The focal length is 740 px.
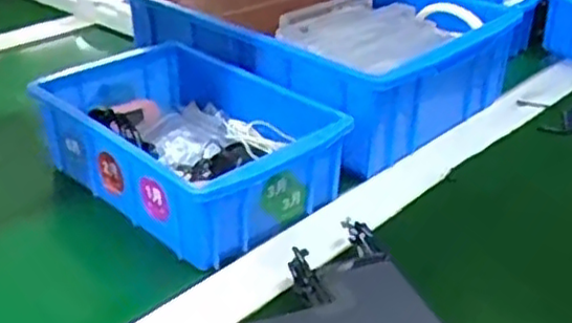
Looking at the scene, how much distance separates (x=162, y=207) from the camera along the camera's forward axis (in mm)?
446

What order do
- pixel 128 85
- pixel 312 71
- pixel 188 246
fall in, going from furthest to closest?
pixel 128 85 → pixel 312 71 → pixel 188 246

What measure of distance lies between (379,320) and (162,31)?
0.358 metres

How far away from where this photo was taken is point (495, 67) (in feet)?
1.992

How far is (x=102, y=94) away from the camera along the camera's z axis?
55.6 cm

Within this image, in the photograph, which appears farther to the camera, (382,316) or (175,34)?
(175,34)

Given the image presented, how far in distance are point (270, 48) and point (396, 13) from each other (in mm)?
133

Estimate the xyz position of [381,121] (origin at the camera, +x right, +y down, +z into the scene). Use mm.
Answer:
(68, -28, 516)

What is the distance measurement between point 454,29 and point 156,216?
0.313 metres

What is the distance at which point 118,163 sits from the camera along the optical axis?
0.464 m

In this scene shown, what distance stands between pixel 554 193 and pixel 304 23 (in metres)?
0.234

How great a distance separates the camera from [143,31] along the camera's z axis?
646 millimetres

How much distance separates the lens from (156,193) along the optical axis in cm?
44.5

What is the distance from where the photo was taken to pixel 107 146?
0.465 metres

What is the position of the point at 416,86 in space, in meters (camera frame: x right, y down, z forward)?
(0.093, -0.053, 0.518)

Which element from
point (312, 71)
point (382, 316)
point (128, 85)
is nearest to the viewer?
point (382, 316)

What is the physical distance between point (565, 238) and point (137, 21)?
1.304ft

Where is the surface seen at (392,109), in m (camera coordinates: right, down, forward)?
(0.075, -0.036, 0.513)

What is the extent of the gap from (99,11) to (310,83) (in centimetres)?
35.5

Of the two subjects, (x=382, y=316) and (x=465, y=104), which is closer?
(x=382, y=316)

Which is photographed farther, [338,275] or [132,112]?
[132,112]

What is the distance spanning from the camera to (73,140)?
508mm

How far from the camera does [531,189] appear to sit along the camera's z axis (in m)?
0.567
